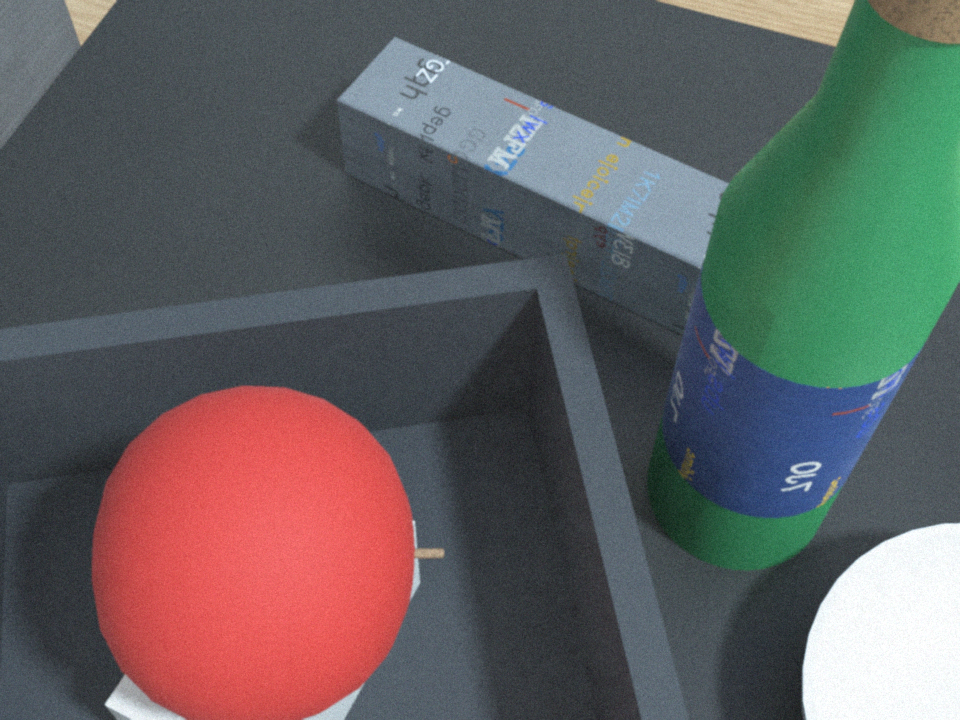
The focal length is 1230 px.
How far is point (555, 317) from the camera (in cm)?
36.3
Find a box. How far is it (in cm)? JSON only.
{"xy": [531, 179], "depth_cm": 43.4}
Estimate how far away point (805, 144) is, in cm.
26.9
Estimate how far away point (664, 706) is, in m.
0.301
